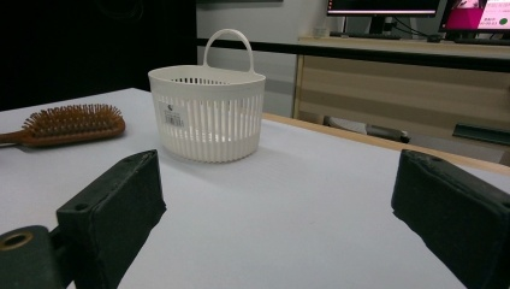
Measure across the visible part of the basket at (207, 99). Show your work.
Physical size ≈ 13.8 cm
Opposite edges: (155, 108), (264, 88)
Size in the image = √((264 − 155)² + (108 − 88)²) = 111 px
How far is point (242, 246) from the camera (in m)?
0.208
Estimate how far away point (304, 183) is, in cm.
29.6
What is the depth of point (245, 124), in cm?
32.5
